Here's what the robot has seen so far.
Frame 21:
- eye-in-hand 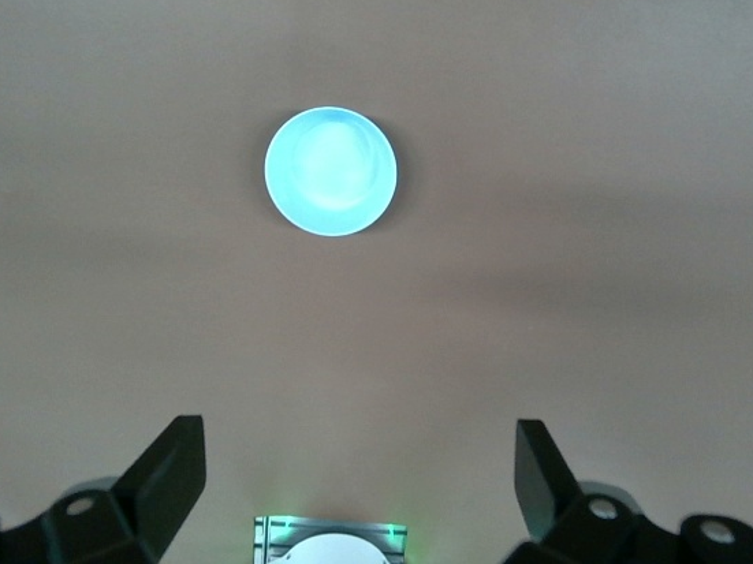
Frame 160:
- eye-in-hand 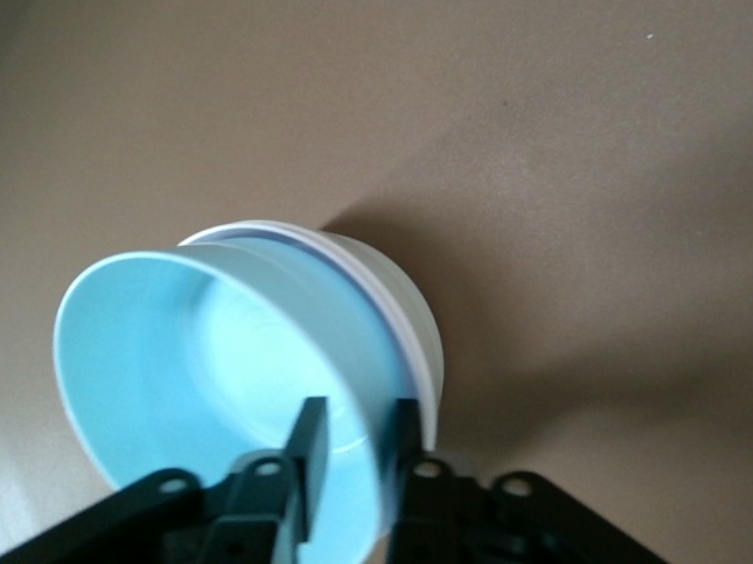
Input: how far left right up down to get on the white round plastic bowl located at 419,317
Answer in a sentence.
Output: The move is 1.8 centimetres right and 2.9 centimetres up.
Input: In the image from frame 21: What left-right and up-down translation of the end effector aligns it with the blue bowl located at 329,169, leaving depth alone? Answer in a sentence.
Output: That's 5.4 centimetres left and 8.5 centimetres up.
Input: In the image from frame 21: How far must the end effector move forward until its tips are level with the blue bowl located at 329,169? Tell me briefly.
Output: 37.0 centimetres forward.
